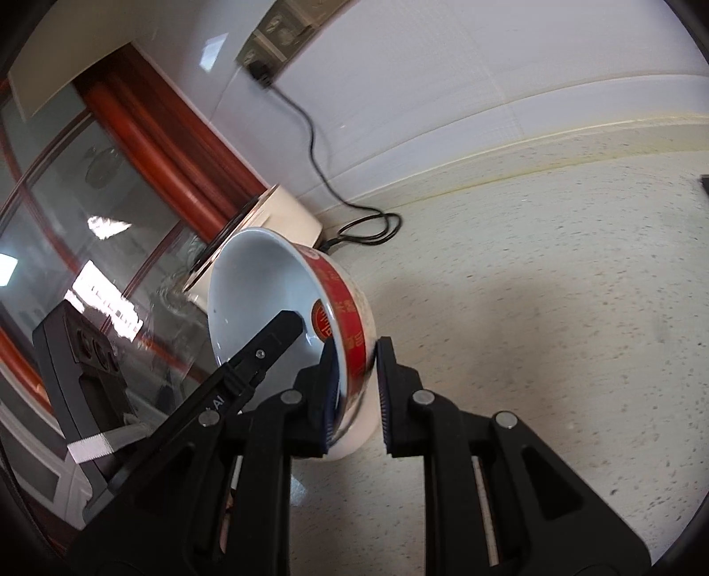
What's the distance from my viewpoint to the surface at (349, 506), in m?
Roughly 0.157 metres.
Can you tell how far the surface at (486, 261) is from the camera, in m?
Roughly 0.244 metres.
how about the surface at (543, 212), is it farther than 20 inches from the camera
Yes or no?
No.
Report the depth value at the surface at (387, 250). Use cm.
Roughly 37.7 centimetres.
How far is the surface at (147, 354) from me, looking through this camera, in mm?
Roughly 501 millimetres.
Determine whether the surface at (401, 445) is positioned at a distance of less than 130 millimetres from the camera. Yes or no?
Yes.
